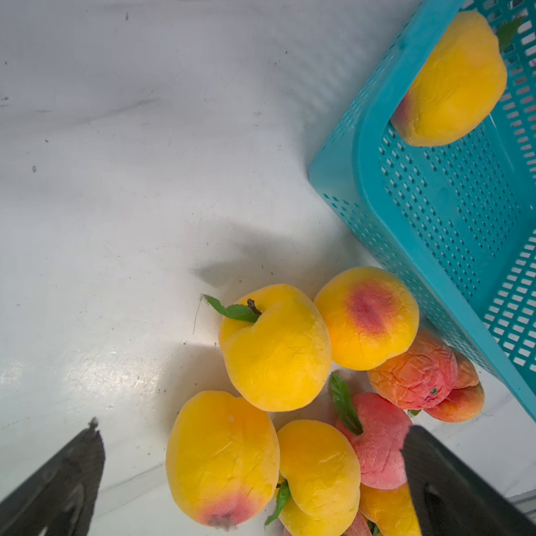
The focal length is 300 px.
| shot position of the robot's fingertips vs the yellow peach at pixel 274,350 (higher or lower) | lower |
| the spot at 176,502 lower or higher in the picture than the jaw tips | lower |
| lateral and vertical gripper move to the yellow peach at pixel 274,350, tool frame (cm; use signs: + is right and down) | 2, 3 |
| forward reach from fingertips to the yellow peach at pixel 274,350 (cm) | 7 |
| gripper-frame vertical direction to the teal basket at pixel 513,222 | down |
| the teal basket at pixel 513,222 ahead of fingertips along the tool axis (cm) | 28 |
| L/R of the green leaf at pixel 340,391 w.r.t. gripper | right |
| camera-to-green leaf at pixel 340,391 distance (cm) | 28 |
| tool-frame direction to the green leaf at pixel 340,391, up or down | down |
